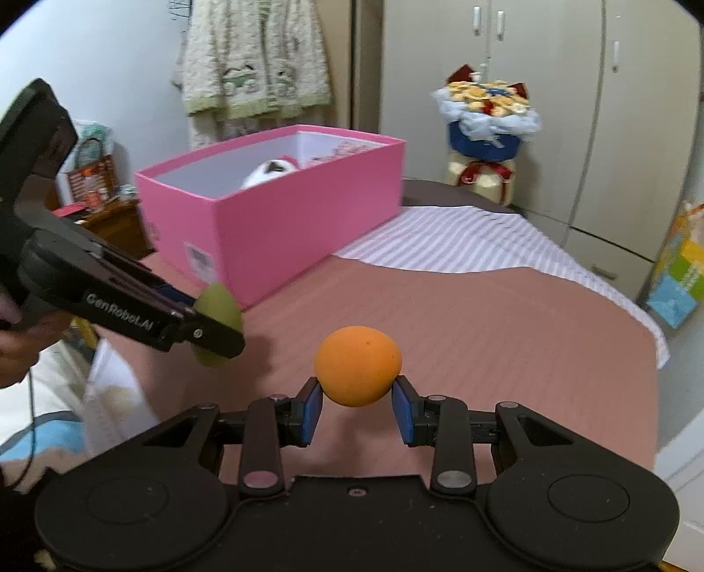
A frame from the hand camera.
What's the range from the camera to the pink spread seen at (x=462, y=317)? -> It's roughly 11.5 inches from the lens.
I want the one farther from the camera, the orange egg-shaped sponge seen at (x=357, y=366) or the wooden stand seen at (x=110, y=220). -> The wooden stand lies farther out.
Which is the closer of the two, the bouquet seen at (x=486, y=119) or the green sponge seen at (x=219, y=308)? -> The green sponge is nearer the lens.
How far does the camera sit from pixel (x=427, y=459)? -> It's 7.4 inches away.
